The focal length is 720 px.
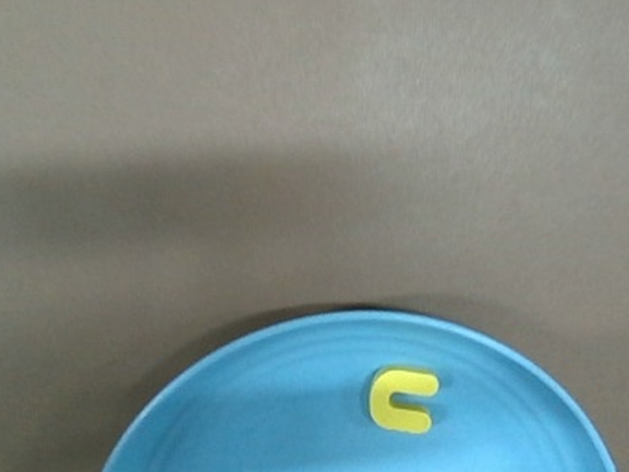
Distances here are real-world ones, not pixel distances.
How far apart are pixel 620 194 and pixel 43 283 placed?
21.5 centimetres

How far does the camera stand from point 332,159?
260mm

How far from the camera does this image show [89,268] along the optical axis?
0.267 m

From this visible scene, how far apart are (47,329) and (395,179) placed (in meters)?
0.138

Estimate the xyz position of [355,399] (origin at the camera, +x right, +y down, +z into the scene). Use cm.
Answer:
(1.5, 6.1, 26.5)

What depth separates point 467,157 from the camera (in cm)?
25.8

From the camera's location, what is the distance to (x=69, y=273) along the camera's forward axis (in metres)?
0.268

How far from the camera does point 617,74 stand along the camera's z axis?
253 mm

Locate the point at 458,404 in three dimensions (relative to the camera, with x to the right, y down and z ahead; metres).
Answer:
(0.054, 0.063, 0.262)

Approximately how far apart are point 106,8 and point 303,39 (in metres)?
0.068

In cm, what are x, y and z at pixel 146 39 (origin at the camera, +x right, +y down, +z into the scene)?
(-5.7, -6.8, 25.7)

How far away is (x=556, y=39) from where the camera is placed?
0.252 m

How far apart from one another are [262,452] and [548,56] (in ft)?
0.592

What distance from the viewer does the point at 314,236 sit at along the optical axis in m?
0.263

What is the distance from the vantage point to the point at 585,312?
0.865 feet

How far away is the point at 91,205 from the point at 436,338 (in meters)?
0.132

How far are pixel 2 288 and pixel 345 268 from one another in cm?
12.3

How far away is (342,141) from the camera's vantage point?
259 millimetres
